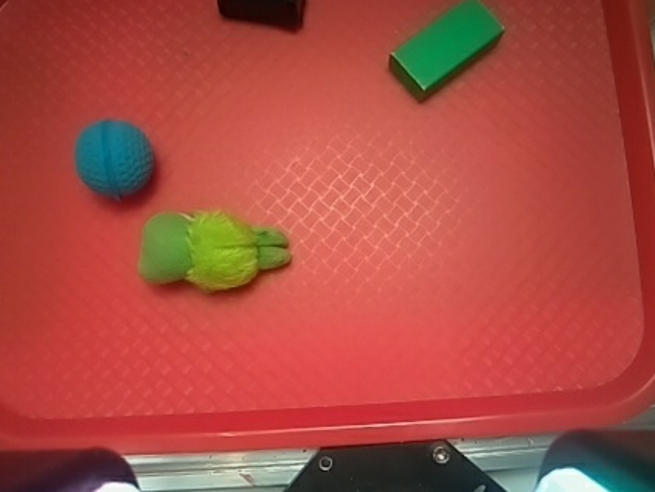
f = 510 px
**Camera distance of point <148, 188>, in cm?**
Point <148, 188> sits 29.5 centimeters from the camera.

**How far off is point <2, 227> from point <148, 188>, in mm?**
From point <148, 188> to point <2, 227> it is 91 millimeters.

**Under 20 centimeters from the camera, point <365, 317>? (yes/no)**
No.

